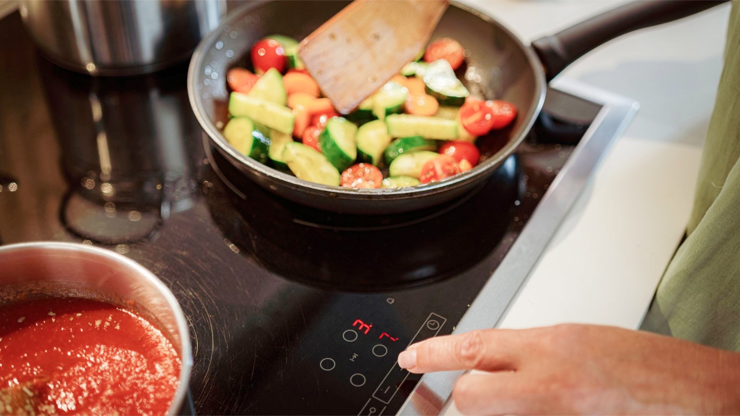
narrower than 2.6cm, the green zucchini piece located at (421, 127)? Reply YES or NO.

YES

Estimate the distance between the camera and the green zucchini piece located at (421, 127). Roughly is fine.

~66cm

The green zucchini piece located at (421, 127) — how long is it? Roughly is fine.

~6cm

